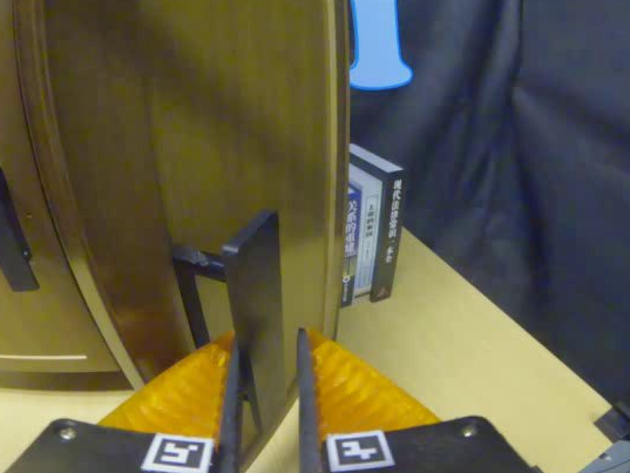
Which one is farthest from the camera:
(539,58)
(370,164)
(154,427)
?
(539,58)

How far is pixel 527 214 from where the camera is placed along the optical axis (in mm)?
636

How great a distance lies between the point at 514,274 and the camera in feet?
2.24

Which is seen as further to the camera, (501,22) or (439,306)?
(501,22)

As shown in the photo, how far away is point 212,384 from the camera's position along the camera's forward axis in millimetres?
108

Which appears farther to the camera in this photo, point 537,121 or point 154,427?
point 537,121

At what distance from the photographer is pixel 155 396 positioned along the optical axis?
98 millimetres

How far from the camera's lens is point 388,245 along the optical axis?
36.8 cm

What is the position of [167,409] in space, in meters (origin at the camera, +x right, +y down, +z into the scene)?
(-0.039, 0.058, 0.092)

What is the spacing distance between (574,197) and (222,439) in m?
0.66

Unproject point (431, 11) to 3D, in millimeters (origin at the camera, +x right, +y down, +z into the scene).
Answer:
(215, -420, 514)

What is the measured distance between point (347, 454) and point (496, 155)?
72.3 cm

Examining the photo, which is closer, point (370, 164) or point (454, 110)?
point (370, 164)

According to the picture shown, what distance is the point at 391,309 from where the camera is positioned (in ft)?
1.26

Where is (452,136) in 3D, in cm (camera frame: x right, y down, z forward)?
(25.3, -19.4, 62.8)

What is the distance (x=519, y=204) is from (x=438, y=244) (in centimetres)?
18.7

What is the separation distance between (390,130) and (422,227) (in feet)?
0.74

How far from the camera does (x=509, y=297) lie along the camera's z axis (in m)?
0.70

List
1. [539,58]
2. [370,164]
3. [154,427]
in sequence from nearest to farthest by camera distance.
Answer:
[154,427]
[370,164]
[539,58]

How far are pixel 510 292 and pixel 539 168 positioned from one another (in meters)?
0.28

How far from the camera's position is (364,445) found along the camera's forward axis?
0.07m

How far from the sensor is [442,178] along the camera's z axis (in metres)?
0.67
